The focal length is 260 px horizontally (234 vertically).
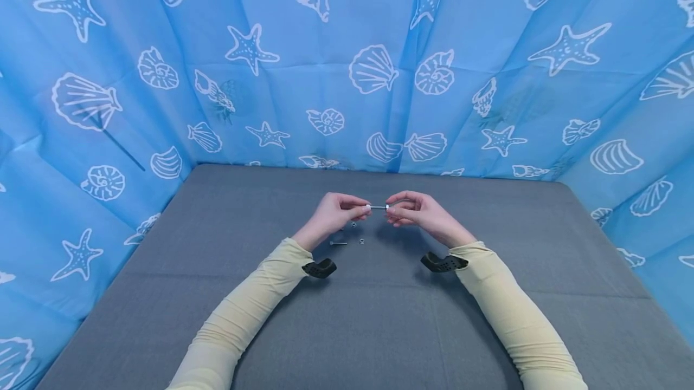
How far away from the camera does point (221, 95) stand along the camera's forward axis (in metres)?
0.563

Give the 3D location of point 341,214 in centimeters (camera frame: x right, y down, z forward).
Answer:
(-0.2, 3.9, 44.5)

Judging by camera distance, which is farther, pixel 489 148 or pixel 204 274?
pixel 489 148

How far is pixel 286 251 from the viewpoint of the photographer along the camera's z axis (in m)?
0.411

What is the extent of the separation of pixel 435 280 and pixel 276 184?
0.448 meters

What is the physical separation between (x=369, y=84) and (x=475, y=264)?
41.2 centimetres

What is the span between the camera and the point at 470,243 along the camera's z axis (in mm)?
402

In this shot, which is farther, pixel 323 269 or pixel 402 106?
pixel 402 106

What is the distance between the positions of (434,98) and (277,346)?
0.580 metres

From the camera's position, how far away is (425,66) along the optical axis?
1.579 ft

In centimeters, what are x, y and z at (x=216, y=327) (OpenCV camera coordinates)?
(-17.5, 20.6, 35.6)

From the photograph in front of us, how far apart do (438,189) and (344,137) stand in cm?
27.6

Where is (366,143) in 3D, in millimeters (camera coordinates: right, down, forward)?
(60, -140, 635)

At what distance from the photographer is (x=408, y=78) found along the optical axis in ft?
1.547

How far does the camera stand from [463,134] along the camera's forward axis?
58.4 centimetres

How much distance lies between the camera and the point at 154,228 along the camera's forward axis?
0.581 meters

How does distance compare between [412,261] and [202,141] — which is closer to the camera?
[412,261]

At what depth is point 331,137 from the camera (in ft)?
2.054

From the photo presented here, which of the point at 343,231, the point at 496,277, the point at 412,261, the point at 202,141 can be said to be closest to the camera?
the point at 496,277

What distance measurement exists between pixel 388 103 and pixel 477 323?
1.589ft

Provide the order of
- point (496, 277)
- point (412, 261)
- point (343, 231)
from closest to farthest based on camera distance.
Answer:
1. point (496, 277)
2. point (412, 261)
3. point (343, 231)

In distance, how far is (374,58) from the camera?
477mm

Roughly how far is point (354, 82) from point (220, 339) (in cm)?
53.1
